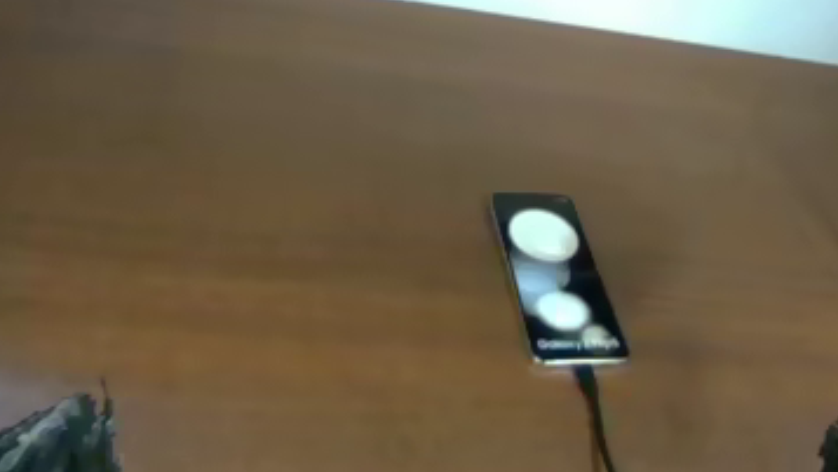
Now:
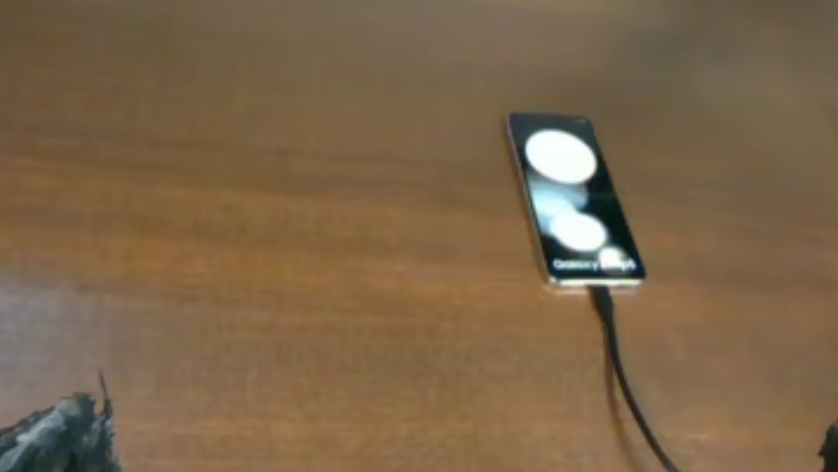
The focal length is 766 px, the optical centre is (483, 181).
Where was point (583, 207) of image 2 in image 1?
[566, 286]
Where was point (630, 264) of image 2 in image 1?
[613, 342]
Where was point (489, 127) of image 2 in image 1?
[472, 209]
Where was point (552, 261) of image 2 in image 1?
[536, 341]
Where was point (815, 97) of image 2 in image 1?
[791, 171]
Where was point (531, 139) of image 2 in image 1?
[514, 219]
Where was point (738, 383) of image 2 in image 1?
[723, 463]
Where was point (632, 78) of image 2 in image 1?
[612, 156]
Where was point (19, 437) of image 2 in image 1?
on the gripper
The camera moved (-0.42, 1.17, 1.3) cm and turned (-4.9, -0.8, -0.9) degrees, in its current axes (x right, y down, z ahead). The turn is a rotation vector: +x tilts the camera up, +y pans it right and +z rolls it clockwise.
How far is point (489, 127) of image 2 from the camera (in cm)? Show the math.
Same point in image 1: (472, 209)
Lens distortion: small
With the camera's turn undone = (472, 209) rotated by (4.9, 0.8, 0.9) degrees = (483, 143)
Disparity in y = 143 - 127 = 16 px
Pixels from centre = 143 - 181 = -38 px
Depth = (focal length · move down - pixels from centre · move ahead) / disparity = (766 · 1.17 - (-38) · 1.3) / 16 = (896.22 - (-49.4)) / 16 = 945.62 / 16 = 59.1 cm
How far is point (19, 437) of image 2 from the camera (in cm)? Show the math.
Same point in image 1: it moves with the camera, so can't triangulate
Depth by eye ≈ 8.1 cm
